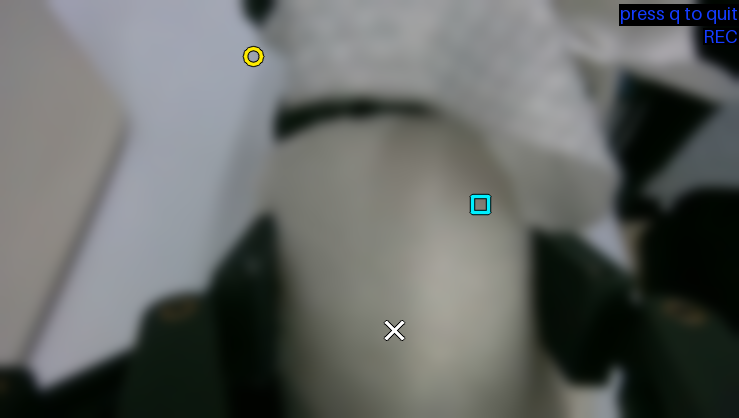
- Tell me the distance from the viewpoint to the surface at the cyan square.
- approximately 85 mm
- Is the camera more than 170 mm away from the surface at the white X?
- nope
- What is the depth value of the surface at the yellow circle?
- approximately 290 mm
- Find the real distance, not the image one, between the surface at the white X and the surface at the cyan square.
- approximately 34 mm
